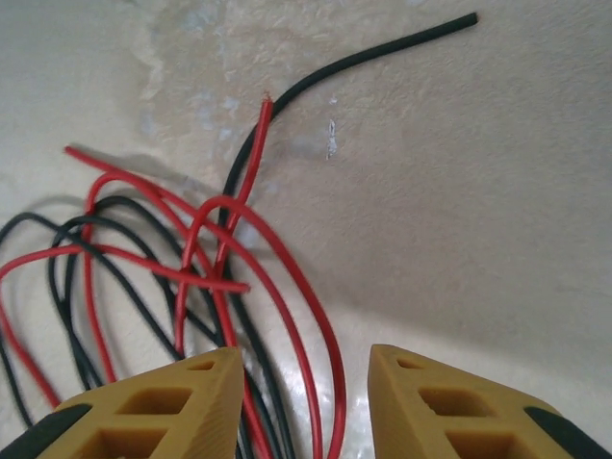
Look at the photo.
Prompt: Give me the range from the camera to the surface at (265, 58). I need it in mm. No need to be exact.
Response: Depth: 124mm.

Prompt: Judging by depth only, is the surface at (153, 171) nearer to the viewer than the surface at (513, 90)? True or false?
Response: false

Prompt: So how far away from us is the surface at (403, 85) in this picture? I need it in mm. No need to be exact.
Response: The camera is 113mm from the surface at (403, 85).

